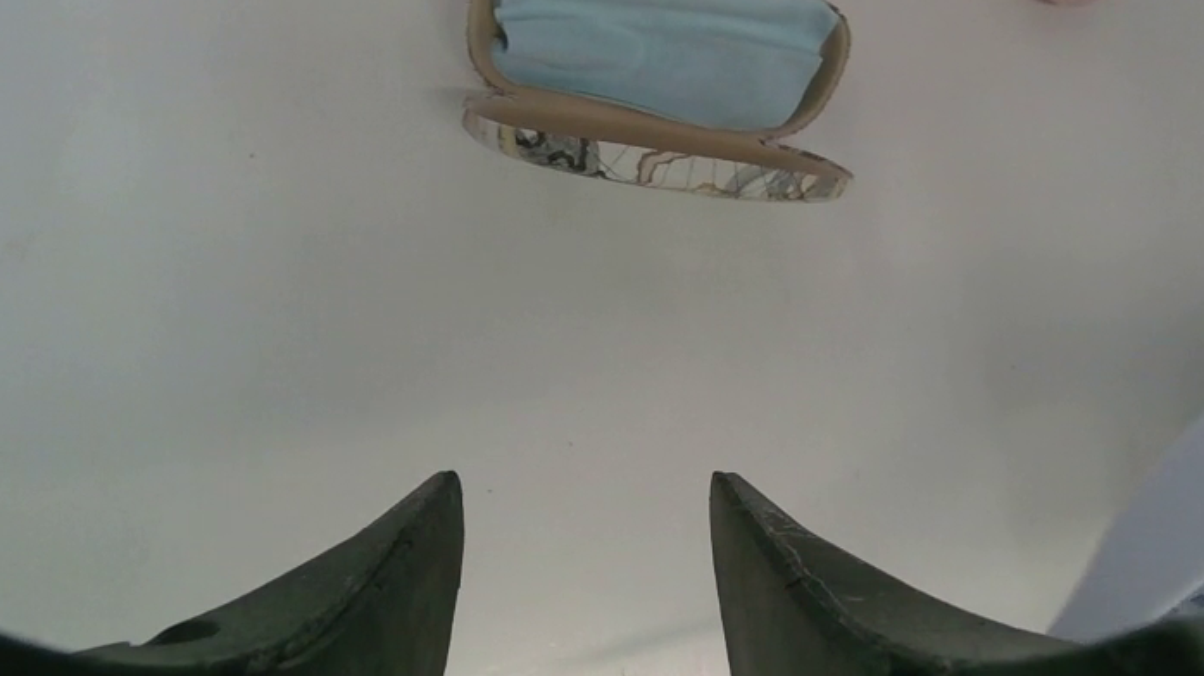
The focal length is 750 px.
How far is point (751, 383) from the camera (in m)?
0.328
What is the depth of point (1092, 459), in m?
0.384
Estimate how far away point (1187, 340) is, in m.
0.413
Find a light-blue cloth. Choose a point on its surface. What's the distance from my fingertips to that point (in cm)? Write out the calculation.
Where the fingertips would meet: at (585, 493), depth ≈ 14.9 cm
Light-blue cloth: at (694, 54), depth ≈ 30.3 cm
Forward = object depth - fingertip depth = 30.3 - 14.9 = 15.4 cm
Right of the fingertips ≈ 4.2 cm
Down from the fingertips ≈ -16.1 cm
Straight-line distance = √(forward² + right² + down²) = √(15.4² + 4.2² + (-16.1)²) = 22.7 cm
